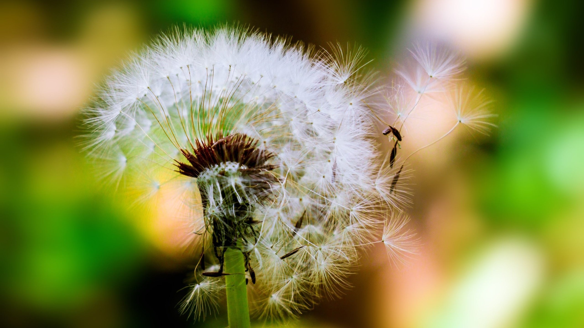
Input: Depth estimate for the green stem at (236,289), please. Use metres.
Output: 0.053 m
Input: Depth reading at the dandelion seed at (472,108)? Use metres.
Output: 0.062 m
Input: What's the straight distance from the dandelion seed at (472,108) over to the green stem at (236,289)? Use metres.
Output: 0.042 m
